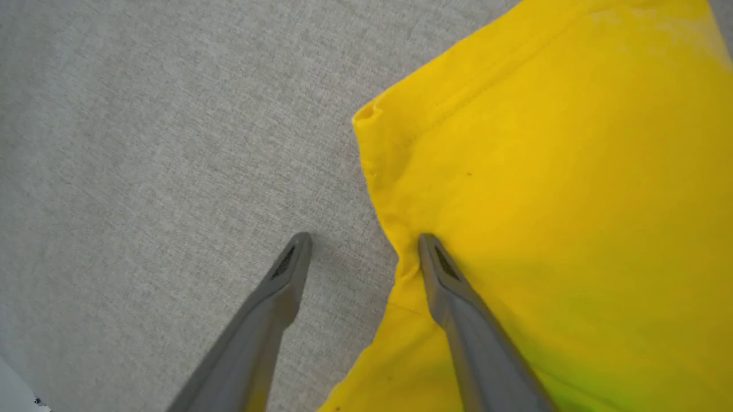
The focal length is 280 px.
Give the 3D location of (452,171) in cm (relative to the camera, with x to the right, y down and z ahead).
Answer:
(3.1, -1.2, 10.1)

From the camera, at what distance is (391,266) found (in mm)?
115

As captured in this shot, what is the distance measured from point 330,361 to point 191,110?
12.5 centimetres

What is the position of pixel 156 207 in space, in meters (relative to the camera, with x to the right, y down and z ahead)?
(-0.094, 0.001, 0.126)

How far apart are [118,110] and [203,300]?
0.096 meters

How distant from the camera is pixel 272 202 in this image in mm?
120

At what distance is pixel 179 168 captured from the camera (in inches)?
4.91

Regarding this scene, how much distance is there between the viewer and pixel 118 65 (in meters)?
0.125

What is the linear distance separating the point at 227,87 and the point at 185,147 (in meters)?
0.033

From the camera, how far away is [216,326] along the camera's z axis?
12.2cm

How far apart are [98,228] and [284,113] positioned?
0.104 meters

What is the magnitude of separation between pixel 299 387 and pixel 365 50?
14.4 cm

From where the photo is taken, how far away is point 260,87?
0.120m

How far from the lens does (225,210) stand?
0.122 metres

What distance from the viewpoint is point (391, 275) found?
0.378 ft

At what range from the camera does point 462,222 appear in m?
0.100

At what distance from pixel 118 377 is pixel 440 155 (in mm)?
174

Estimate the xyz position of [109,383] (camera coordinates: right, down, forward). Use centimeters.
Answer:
(-12.1, 8.4, 12.7)
